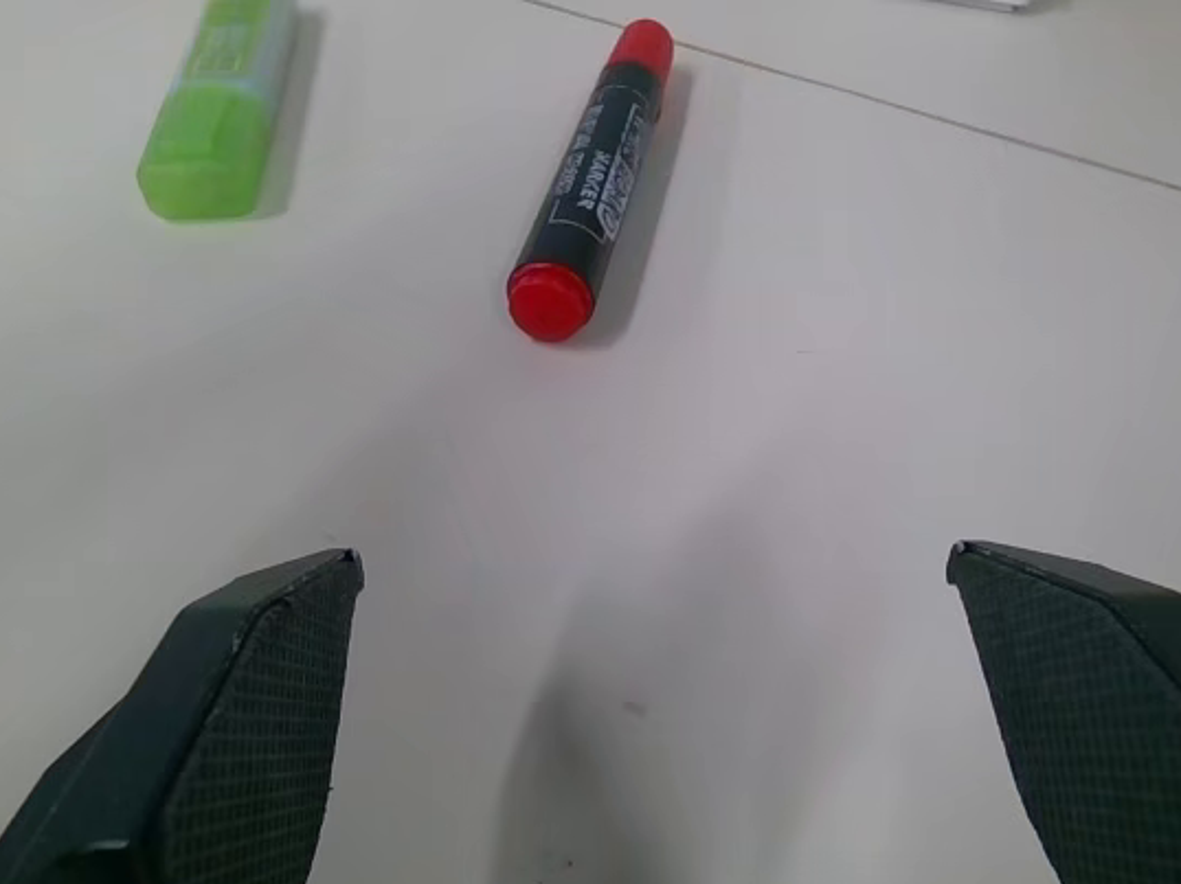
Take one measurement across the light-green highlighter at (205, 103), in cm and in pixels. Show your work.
True size ≈ 2.6 cm
Opposite edges: (168, 94), (272, 120)
Size in the image = √((272 - 168)² + (120 - 94)²) = 107 px
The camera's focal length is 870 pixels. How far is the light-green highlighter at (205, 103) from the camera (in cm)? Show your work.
Depth = focal length × true size / size in the image = 870 × 2.6 / 107 = 21.1 cm
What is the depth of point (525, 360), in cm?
18.2
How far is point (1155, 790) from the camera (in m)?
0.07
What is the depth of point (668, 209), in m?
0.21
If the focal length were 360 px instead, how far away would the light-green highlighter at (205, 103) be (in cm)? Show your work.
Depth = focal length × true size / size in the image = 360 × 2.6 / 107 = 8.7 cm
